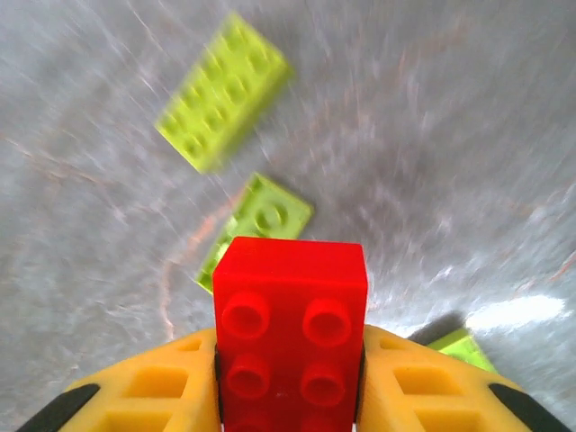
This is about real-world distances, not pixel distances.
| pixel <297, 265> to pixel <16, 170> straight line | 23 cm |
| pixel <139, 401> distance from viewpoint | 6 cm |
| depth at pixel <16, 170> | 22 cm |
